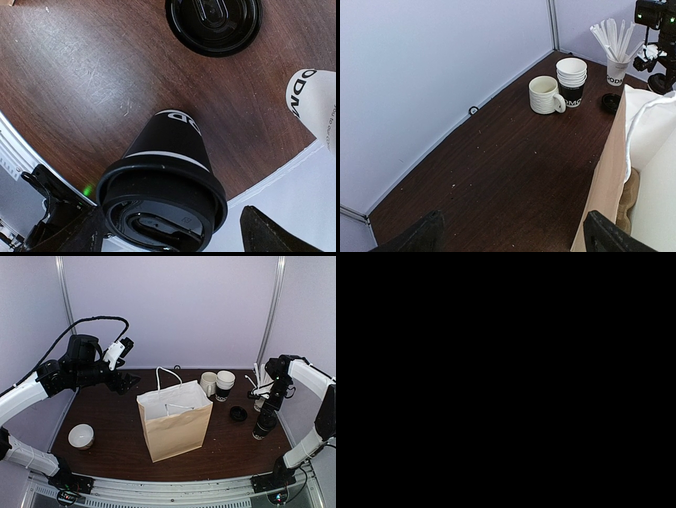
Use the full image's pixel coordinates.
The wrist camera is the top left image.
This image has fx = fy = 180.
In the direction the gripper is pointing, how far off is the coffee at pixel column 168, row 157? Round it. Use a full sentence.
In the gripper's forward direction, the gap from the tips to the coffee at pixel column 168, row 157 measures 2 cm.
